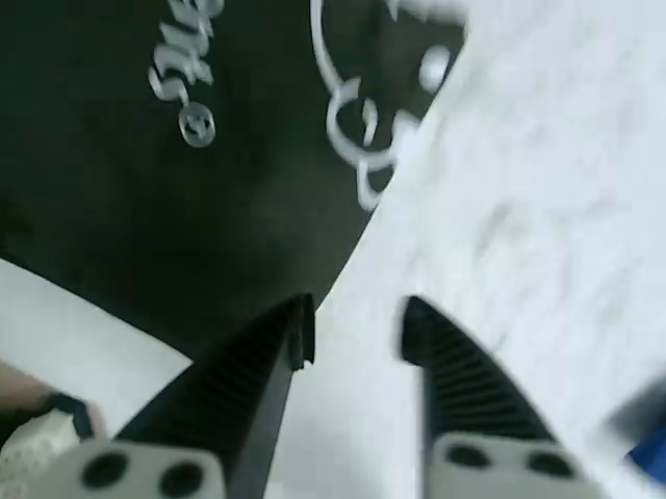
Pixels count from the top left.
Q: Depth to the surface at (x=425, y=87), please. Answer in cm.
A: 16.9
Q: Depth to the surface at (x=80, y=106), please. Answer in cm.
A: 17.1
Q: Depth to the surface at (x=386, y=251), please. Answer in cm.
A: 19.6
